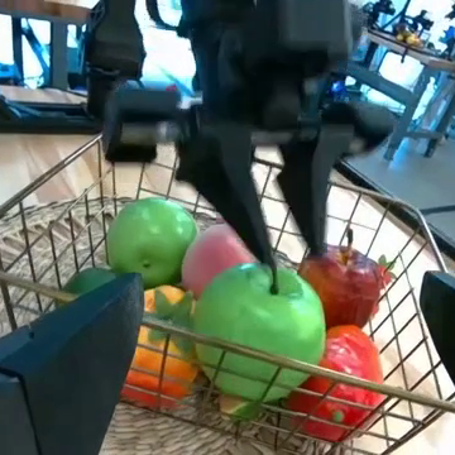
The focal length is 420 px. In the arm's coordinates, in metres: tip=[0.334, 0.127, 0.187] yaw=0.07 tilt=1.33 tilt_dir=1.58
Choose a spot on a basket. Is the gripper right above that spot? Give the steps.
Basket: at (44, 252)
Where the gripper would land: below the image
Gap right in the image ≈ -0.168 m
Gap up in the image ≈ 0.233 m
Image right, in the arm's axes = (cos(yaw), sin(yaw)) = (cos(0.07), sin(0.07)) = (0.998, 0.070)
Image up, in the arm's axes = (-sin(yaw), cos(yaw)) = (-0.070, 0.998)
Move = gap right × image right + gap up × image up = -0.168 × (0.998, 0.070) + 0.233 × (-0.070, 0.998) = (-0.184, 0.221) m
Goal = tip + move = (0.334, 0.127) + (-0.184, 0.221) = (0.150, 0.348) m
Length of the move = √((-0.184)² + 0.221²) = 0.288 m
Lined up (within 0.02 m)? 0.288 ≥ 0.02, so no
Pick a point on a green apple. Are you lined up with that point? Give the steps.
Green apple: at (153, 228)
Where the gripper would land: below the image
Gap right in the image ≈ -0.063 m
Gap up in the image ≈ 0.190 m
Image right, in the arm's axes = (cos(yaw), sin(yaw)) = (cos(0.07), sin(0.07)) = (0.998, 0.070)
Image up, in the arm's axes = (-sin(yaw), cos(yaw)) = (-0.070, 0.998)
Move = gap right × image right + gap up × image up = -0.063 × (0.998, 0.070) + 0.190 × (-0.070, 0.998) = (-0.076, 0.185) m
Goal = tip + move = (0.334, 0.127) + (-0.076, 0.185) = (0.258, 0.312) m
Length of the move = √((-0.076)² + 0.185²) = 0.200 m
Lined up (within 0.02 m)? 0.200 ≥ 0.02, so no
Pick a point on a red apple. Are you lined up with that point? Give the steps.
Red apple: at (348, 278)
Where the gripper would land: below the image
Gap right in the image ≈ 0.096 m
Gap up in the image ≈ 0.172 m
Image right, in the arm's axes = (cos(yaw), sin(yaw)) = (cos(0.07), sin(0.07)) = (0.998, 0.070)
Image up, in the arm's axes = (-sin(yaw), cos(yaw)) = (-0.070, 0.998)
Move = gap right × image right + gap up × image up = 0.096 × (0.998, 0.070) + 0.172 × (-0.070, 0.998) = (0.084, 0.178) m
Goal = tip + move = (0.334, 0.127) + (0.084, 0.178) = (0.418, 0.305) m
Length of the move = √(0.084² + 0.178²) = 0.197 m
Lined up (within 0.02 m)? 0.197 ≥ 0.02, so no
